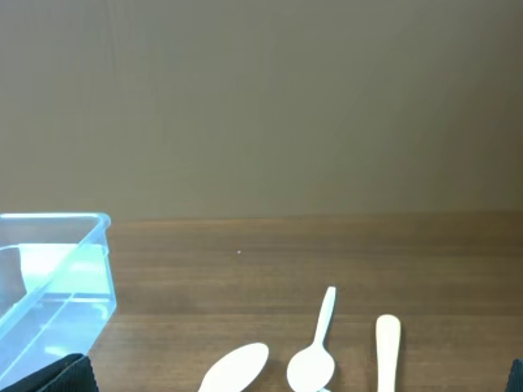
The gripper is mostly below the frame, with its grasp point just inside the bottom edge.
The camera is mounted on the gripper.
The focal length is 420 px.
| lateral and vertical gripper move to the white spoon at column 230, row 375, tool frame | 5.8 centimetres left, then 18.5 centimetres down. |
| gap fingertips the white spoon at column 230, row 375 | 27.0 centimetres. |
